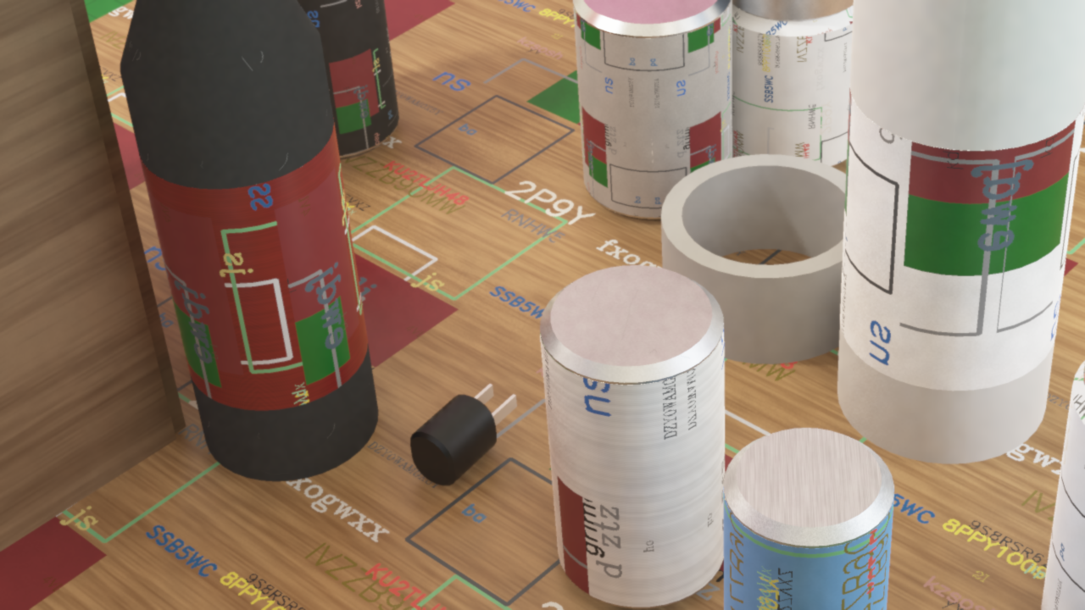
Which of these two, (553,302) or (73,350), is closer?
(553,302)

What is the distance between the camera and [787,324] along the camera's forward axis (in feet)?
2.745

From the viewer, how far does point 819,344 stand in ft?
2.785

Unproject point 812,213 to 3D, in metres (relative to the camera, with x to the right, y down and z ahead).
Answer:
(0.125, -0.043, 0.894)

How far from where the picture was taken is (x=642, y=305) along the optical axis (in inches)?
27.27

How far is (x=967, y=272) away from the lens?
732mm

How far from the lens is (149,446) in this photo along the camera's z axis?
826 mm

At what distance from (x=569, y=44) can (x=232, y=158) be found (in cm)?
40.0

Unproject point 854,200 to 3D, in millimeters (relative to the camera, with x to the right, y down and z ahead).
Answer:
(122, -41, 751)

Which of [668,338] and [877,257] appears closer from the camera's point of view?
[668,338]

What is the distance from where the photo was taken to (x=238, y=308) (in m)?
0.753

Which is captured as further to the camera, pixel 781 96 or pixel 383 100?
pixel 383 100

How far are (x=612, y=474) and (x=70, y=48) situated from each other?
0.833 feet

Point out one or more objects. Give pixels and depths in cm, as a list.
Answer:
- can (636, 434): 68.1 cm

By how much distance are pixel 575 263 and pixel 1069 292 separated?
0.748 feet

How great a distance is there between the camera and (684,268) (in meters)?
0.843

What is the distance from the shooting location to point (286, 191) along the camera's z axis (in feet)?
2.385

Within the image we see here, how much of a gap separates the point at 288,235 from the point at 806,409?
0.239 meters
